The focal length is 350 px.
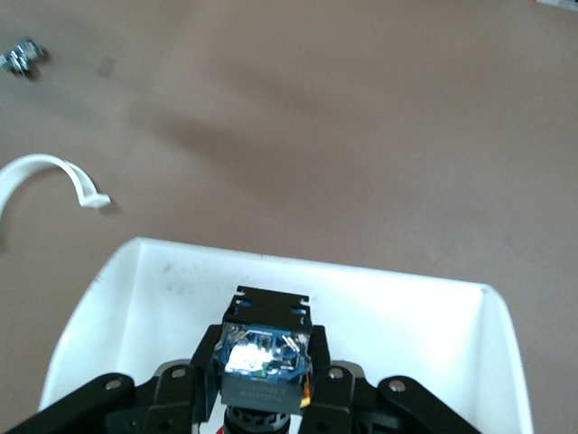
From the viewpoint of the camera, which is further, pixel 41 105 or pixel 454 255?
pixel 41 105

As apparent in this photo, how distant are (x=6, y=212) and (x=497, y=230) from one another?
23.78 inches

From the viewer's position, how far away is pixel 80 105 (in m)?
0.472

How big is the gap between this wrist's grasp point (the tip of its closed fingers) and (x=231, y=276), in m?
0.099

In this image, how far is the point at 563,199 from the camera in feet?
1.153

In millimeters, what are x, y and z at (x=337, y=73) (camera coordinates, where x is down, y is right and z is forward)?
(-173, 55, 416)

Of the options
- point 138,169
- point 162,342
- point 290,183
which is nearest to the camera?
point 162,342

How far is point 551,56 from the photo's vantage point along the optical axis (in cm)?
37.5

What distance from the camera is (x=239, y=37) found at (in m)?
0.446

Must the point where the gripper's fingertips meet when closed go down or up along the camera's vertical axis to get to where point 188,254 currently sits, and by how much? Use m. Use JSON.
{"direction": "up", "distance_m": 0.033}

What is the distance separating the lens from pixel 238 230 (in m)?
0.405

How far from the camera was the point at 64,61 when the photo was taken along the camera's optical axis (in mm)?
489

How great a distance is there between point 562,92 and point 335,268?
13.02 inches

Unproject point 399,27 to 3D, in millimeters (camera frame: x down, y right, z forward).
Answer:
(-226, 129, 411)

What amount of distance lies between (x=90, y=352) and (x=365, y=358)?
0.187 metres

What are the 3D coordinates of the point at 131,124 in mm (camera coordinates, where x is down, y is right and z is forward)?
(-122, -208, 453)

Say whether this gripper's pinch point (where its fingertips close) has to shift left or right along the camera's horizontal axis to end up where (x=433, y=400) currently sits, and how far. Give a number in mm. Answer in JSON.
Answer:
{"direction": "right", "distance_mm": 53}

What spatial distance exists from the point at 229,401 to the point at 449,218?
311mm

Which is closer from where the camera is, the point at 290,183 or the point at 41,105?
the point at 290,183

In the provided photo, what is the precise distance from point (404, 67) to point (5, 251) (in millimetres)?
554

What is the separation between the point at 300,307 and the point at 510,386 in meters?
0.156

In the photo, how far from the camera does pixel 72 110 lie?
473 millimetres

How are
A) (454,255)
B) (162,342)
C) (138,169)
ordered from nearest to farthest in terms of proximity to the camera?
(162,342) < (454,255) < (138,169)

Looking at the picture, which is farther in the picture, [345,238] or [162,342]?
[345,238]

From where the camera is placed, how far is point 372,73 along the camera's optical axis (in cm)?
40.8

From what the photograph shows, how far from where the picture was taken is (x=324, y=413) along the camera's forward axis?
92 millimetres

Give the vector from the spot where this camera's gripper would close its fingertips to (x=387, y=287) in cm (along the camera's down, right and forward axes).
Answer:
(-1.2, 7.7, 7.4)
